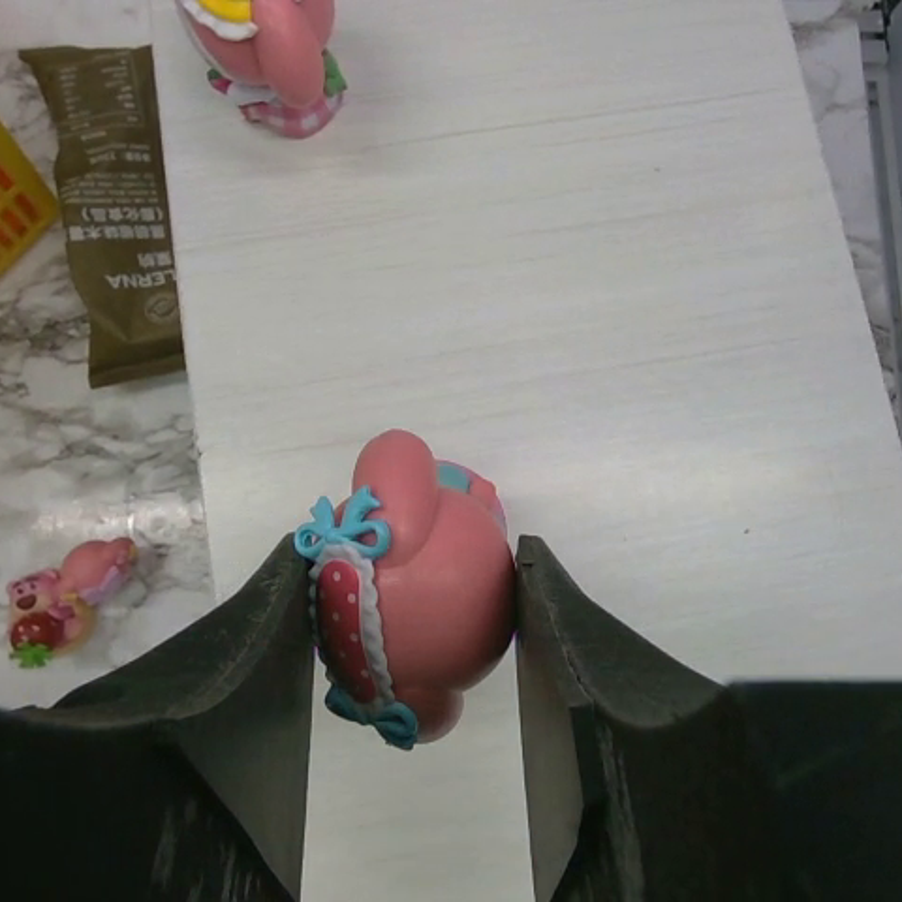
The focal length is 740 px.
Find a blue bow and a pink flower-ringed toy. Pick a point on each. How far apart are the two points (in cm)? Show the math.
Blue bow: at (320, 534), depth ≈ 13.1 cm
Pink flower-ringed toy: at (412, 574), depth ≈ 12.5 cm
Gap in the image plane ≈ 1.8 cm
Depth gap = 13.1 − 12.5 = 0.6 cm
Straight-line distance = √(gap in the image plane² + depth gap²) = √(1.8² + 0.6²) = 1.9 cm
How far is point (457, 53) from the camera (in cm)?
22.8
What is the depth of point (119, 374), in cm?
53.7
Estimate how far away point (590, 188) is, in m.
0.221
